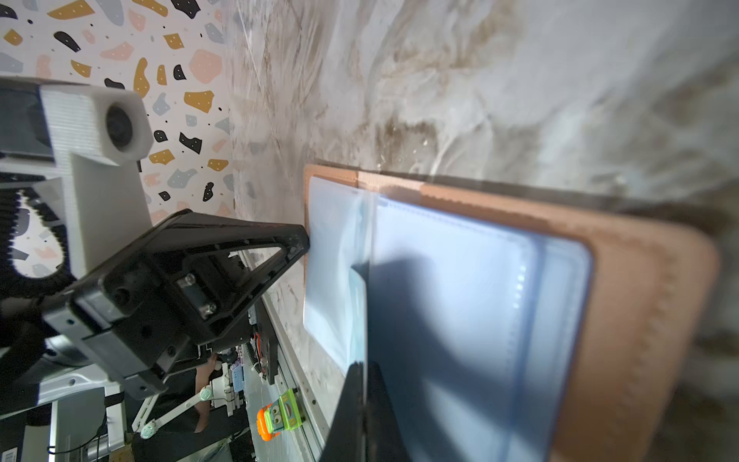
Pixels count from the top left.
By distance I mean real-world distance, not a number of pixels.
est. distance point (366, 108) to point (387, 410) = 10.2 centimetres
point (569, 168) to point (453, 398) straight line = 6.5 centimetres
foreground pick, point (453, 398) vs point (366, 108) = point (453, 398)
